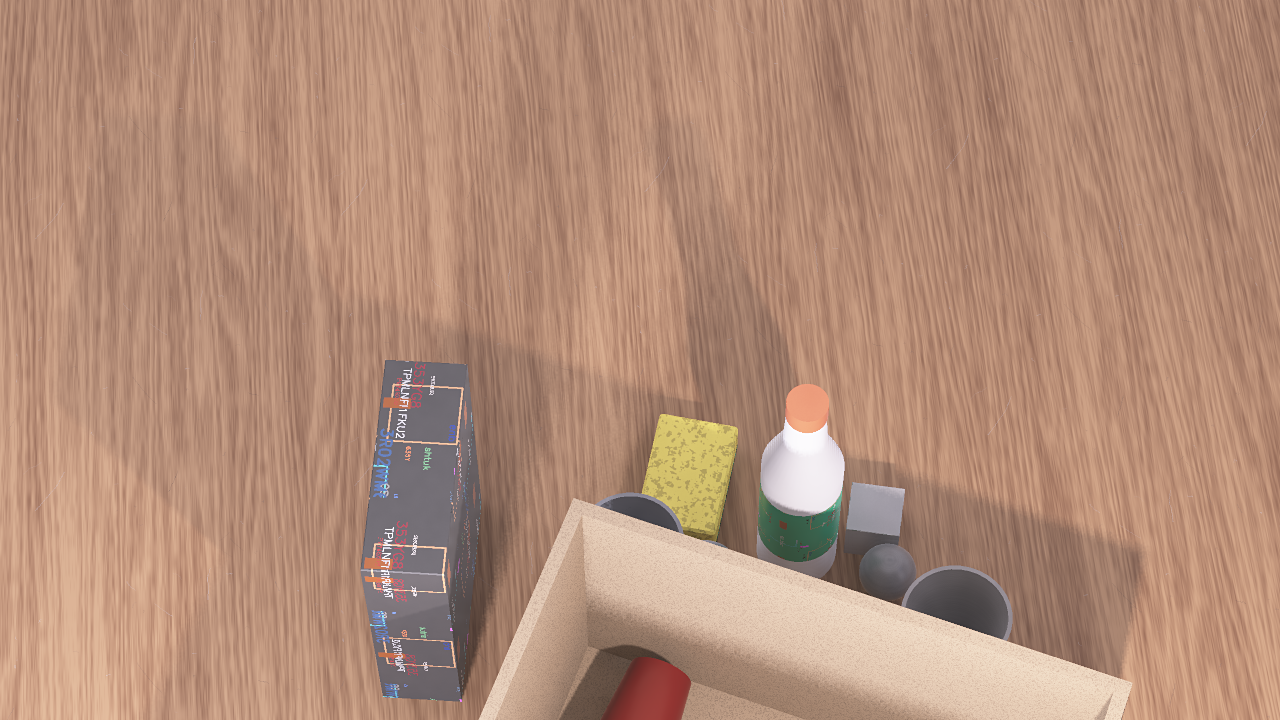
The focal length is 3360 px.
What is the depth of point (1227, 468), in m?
2.573
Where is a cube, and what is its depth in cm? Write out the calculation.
Position in the image: (873, 517)
Edge pixels: (870, 548), (878, 485)
Apparent size = sqrt((878 - 870)**2 + (548 - 485)**2) = 64 px
Actual size ~ 4.7 cm
Depth = focal length * actual size / apparent size = 3360 * 4.7 / 64 = 246.8 cm
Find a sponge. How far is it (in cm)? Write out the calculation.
Position in the image: (692, 471)
Edge pixels: (647, 468), (728, 485)
Apparent size = sqrt((728 - 647)**2 + (485 - 468)**2) = 83 px
Actual size ~ 6.3 cm
Depth = focal length * actual size / apparent size = 3360 * 6.3 / 83 = 255.0 cm
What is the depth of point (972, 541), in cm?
254.4
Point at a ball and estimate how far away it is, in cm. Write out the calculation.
Position in the image: (887, 572)
Edge pixels: (864, 556), (908, 586)
Apparent size = sqrt((908 - 864)**2 + (586 - 556)**2) = 53 px
Actual size ~ 4.0 cm
Depth = focal length * actual size / apparent size = 3360 * 4.0 / 53 = 253.6 cm
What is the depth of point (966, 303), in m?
2.646
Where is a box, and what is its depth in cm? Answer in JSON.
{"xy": [422, 530], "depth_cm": 231.1}
